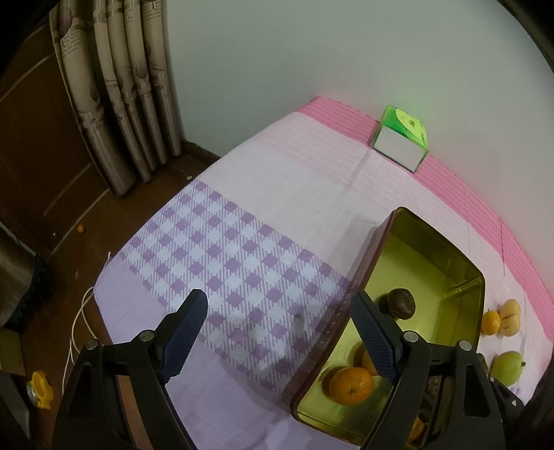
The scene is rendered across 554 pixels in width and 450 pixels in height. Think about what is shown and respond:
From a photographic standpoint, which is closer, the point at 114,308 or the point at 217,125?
the point at 114,308

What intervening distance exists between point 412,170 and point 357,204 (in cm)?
17.3

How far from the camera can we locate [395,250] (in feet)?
0.778

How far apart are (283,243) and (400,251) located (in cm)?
14.9

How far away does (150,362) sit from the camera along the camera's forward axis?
0.055 metres

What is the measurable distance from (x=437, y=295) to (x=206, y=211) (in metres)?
0.308

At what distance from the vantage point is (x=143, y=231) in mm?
212

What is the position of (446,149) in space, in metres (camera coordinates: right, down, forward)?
(0.380, -0.193, 0.340)

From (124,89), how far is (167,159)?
0.460 meters

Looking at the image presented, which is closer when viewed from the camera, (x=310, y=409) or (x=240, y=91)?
(x=310, y=409)

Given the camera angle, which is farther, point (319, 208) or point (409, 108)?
point (409, 108)

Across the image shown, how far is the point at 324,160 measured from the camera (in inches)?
11.87

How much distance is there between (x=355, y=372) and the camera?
0.142 metres

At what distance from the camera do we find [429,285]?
0.714ft

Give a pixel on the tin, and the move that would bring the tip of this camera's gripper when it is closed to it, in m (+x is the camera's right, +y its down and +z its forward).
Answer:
(433, 249), offset (0.198, -0.016, 0.088)

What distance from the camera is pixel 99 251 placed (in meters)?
0.692

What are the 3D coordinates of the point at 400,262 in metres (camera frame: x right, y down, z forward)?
(0.151, 0.034, 0.229)

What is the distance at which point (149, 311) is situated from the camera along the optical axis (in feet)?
0.564
